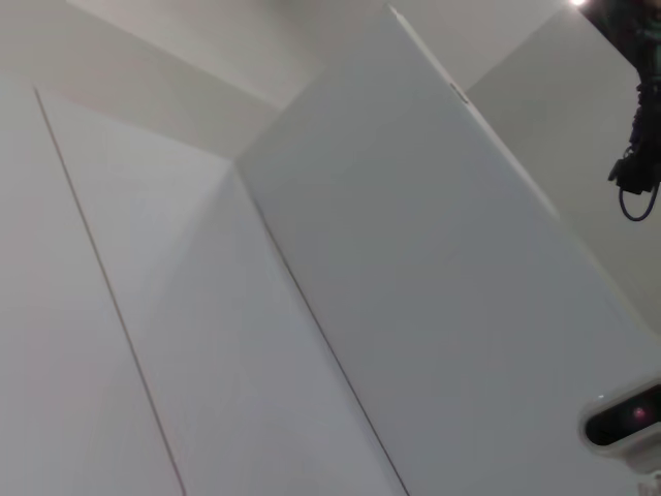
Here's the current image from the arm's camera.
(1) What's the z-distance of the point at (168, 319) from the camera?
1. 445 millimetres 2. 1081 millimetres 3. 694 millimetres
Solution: 3.
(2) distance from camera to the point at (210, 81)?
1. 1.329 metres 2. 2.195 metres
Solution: 1.
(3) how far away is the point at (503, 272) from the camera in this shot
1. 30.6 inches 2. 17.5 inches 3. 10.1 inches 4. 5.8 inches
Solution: 1.
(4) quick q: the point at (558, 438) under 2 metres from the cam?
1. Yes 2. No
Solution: 1.
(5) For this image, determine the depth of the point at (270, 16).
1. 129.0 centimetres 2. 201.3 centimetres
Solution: 2.
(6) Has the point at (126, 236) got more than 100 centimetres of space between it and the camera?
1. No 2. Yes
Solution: 1.
